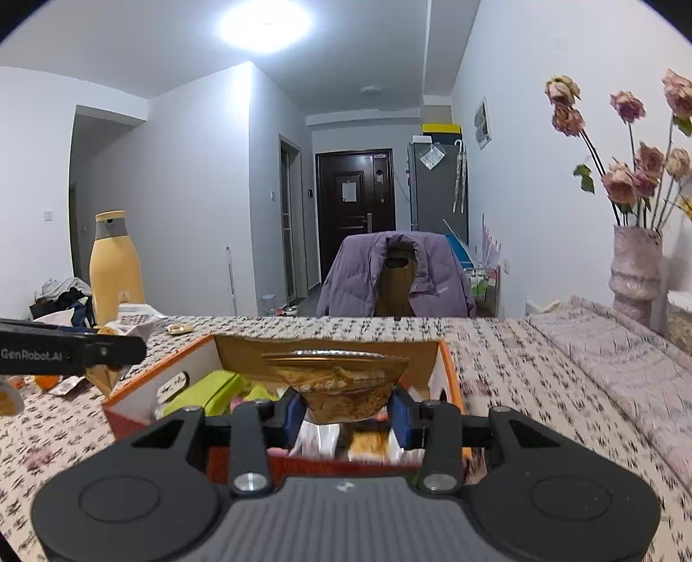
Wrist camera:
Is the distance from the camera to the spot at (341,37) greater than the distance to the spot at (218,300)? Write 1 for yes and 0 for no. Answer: 0
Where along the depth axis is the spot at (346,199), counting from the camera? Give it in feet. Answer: 15.3
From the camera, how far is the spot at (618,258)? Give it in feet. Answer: 1.6
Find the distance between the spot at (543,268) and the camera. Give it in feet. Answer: 4.1
